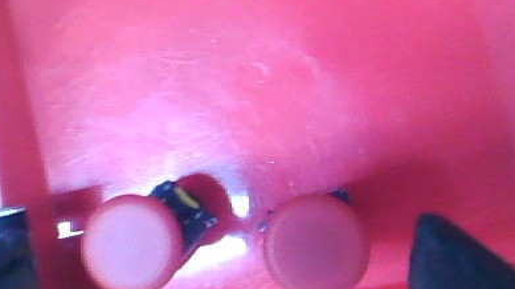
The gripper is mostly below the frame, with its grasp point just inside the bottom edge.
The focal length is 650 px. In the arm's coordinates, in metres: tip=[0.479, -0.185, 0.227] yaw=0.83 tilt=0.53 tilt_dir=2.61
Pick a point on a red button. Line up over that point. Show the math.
Red button: at (317, 240)
Going straight down, the gripper lands at: (274, 237)
Offset right in the image ≈ 0.015 m
Offset up in the image ≈ -0.001 m
Image right, in the arm's axes = (cos(yaw), sin(yaw)) = (cos(0.83), sin(0.83)) = (0.675, 0.738)
Image up, in the arm's axes = (-sin(yaw), cos(yaw)) = (-0.738, 0.675)
Move = offset right × image right + offset up × image up = 0.015 × (0.675, 0.738) + (-0.001) × (-0.738, 0.675) = (0.011, 0.010) m
New position = tip + move = (0.479, -0.185) + (0.011, 0.010) = (0.490, -0.175) m
Length of the move = √(0.011² + 0.010²) = 0.015 m
Lined up already (within 0.02 m)? 0.015 < 0.02, so yes
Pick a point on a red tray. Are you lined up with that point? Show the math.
Red tray: at (389, 11)
Going straight down, the gripper lands at: (274, 237)
Offset right in the image ≈ 0.054 m
Offset up in the image ≈ 0.101 m
Image right, in the arm's axes = (cos(yaw), sin(yaw)) = (cos(0.83), sin(0.83)) = (0.675, 0.738)
Image up, in the arm's axes = (-sin(yaw), cos(yaw)) = (-0.738, 0.675)
Move = offset right × image right + offset up × image up = 0.054 × (0.675, 0.738) + 0.101 × (-0.738, 0.675) = (-0.038, 0.108) m
New position = tip + move = (0.479, -0.185) + (-0.038, 0.108) = (0.441, -0.077) m
Length of the move = √((-0.038)² + 0.108²) = 0.114 m
Lined up (within 0.02 m)? 0.114 ≥ 0.02, so no
